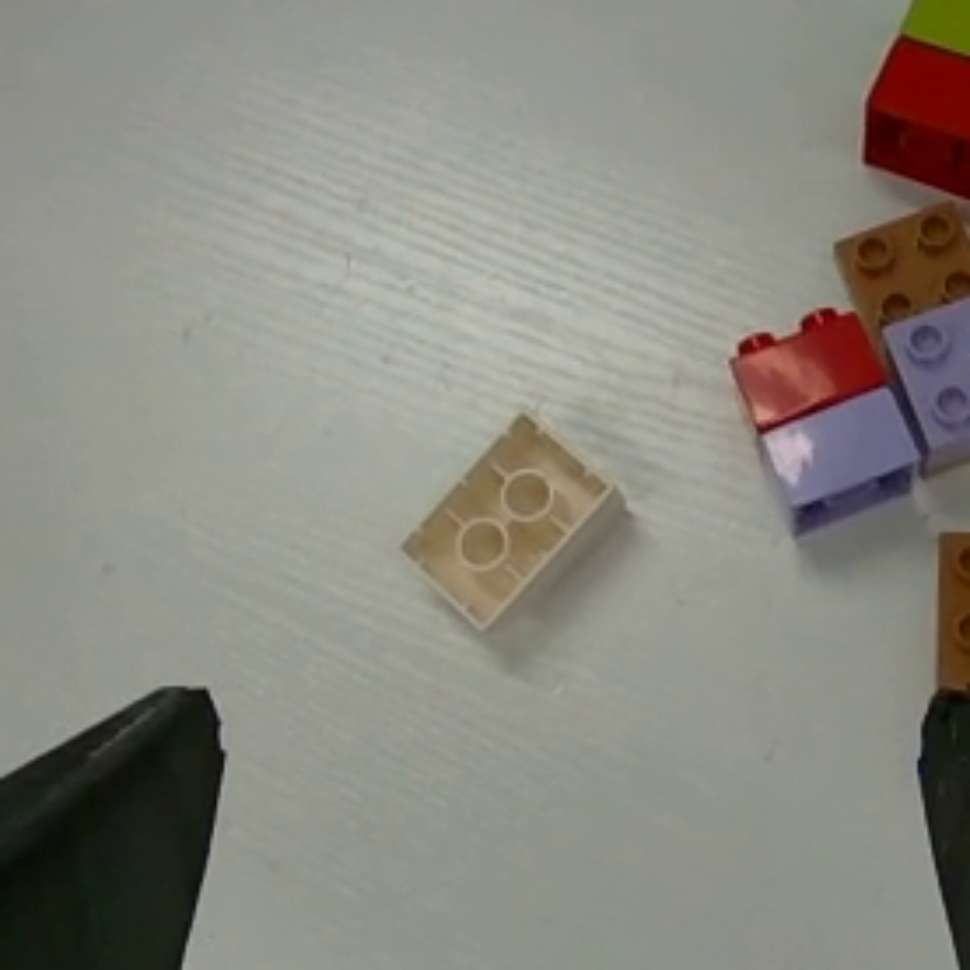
Question: If motion from the beige lego seen at 513,527's position to the red-on-lilac lego seen at 821,421's position continued one more equal step, would it end up to the right or left of the red-on-lilac lego seen at 821,421?
[A] right
[B] left
Answer: A

Question: Is a leftward move in the image the correct choice for getting from the beige lego seen at 513,527 to the small brown lego seen at 912,260?
[A] yes
[B] no
Answer: B

Question: Which way should the camera pan to push the red-on-lilac lego seen at 821,421 out of the frame as quickly as possible: left or right?
[A] right
[B] left
Answer: B

